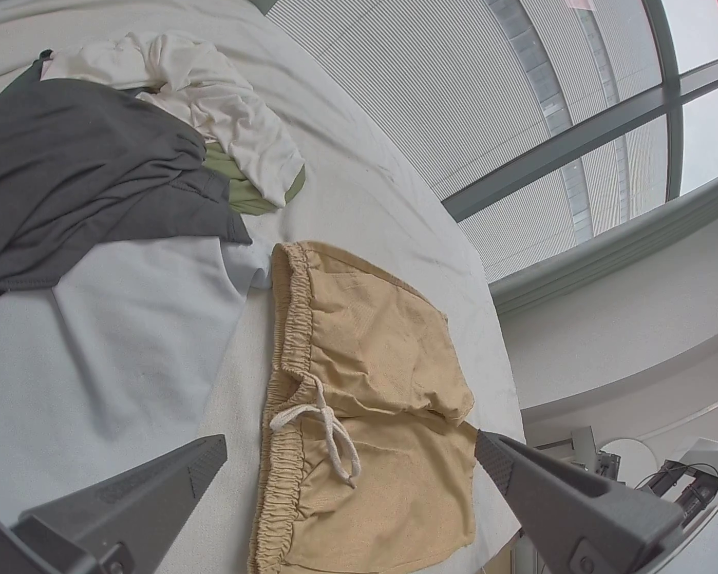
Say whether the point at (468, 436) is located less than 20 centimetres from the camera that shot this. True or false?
false
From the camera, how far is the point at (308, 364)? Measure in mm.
244
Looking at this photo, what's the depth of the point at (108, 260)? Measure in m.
0.129
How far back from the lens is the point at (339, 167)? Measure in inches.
20.5
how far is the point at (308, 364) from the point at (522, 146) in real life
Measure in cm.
158.8
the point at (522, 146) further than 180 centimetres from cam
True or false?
false
